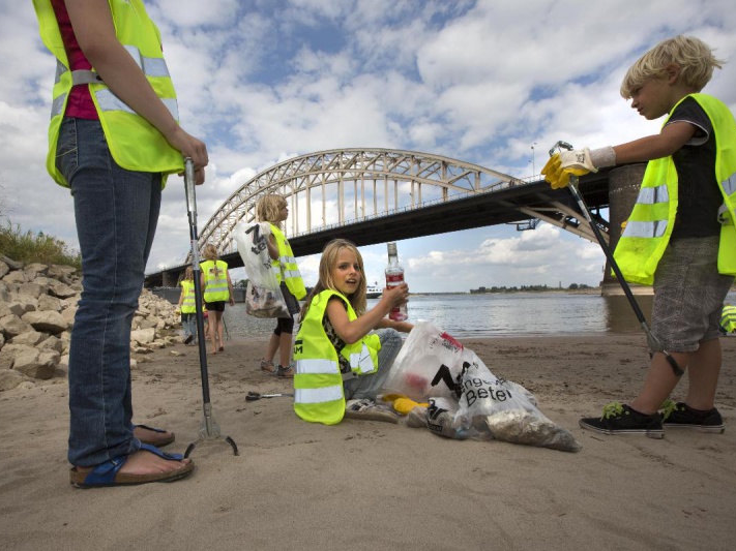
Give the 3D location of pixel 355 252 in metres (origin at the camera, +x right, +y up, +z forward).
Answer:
(-0.07, 0.13, 2.56)

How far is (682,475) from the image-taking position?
1578 mm

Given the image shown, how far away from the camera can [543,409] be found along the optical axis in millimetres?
2570

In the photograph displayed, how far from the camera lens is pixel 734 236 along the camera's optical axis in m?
1.94

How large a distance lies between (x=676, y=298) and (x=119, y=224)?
2.37 metres

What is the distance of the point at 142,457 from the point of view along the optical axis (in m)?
1.53

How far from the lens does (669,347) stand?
6.69 feet

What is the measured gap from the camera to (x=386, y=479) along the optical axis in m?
1.50

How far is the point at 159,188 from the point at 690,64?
8.01ft

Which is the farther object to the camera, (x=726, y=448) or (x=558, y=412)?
(x=558, y=412)

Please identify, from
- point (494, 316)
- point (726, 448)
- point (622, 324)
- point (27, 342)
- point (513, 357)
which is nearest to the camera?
point (726, 448)

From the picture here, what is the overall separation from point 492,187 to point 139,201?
31.5 metres

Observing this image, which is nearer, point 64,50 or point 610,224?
point 64,50

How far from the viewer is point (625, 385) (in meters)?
3.43

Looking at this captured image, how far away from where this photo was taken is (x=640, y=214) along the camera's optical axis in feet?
7.16

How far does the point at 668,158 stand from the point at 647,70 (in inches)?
17.2

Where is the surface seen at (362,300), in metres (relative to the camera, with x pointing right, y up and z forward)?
(-0.03, -0.15, 2.63)

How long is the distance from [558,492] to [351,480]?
672mm

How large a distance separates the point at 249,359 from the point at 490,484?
448cm

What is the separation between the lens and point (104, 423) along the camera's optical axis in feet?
4.81

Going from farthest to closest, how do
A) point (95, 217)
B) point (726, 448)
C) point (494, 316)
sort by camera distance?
point (494, 316)
point (726, 448)
point (95, 217)

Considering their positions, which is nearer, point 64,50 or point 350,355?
point 64,50

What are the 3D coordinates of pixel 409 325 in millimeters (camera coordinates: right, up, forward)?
(244, -293, 2583)
